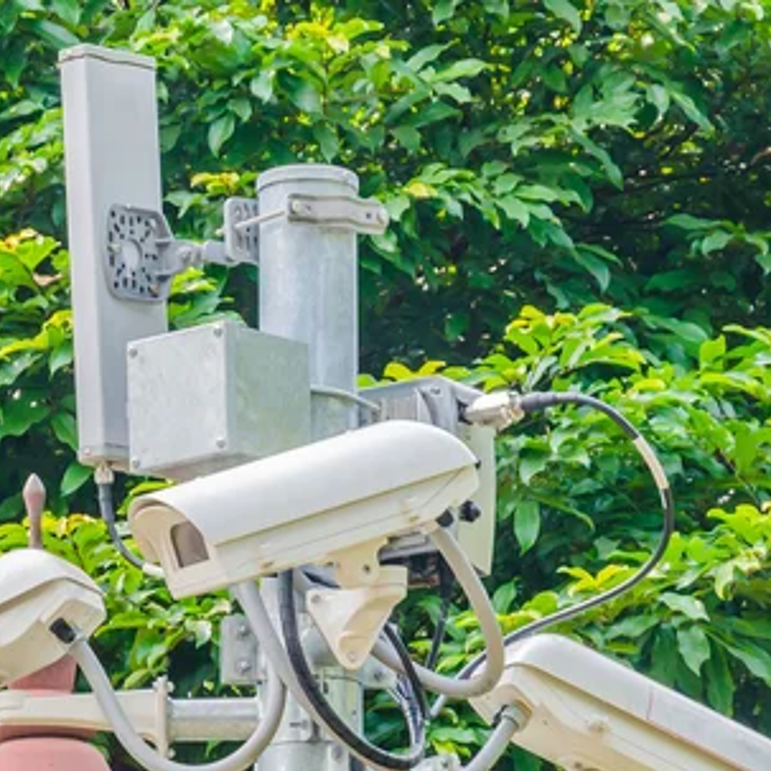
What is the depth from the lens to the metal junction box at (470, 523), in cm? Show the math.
Opposite edges: (449, 378), (485, 577)
Actual span across the view ≈ 29.9 cm
Span in pixels = √((485 − 449)² + (577 − 378)²) = 202 px
Focal length ≈ 5970 px
Distance = focal length × actual span / span in pixels = 5970 × 29.9 / 202 = 883.7 cm
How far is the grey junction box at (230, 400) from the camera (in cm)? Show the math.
Opposite edges: (126, 401), (312, 401)
Actual span across the view ≈ 26.0 cm
Span in pixels = 312 − 126 = 186 px
Distance = focal length × actual span / span in pixels = 5970 × 26.0 / 186 = 834.5 cm
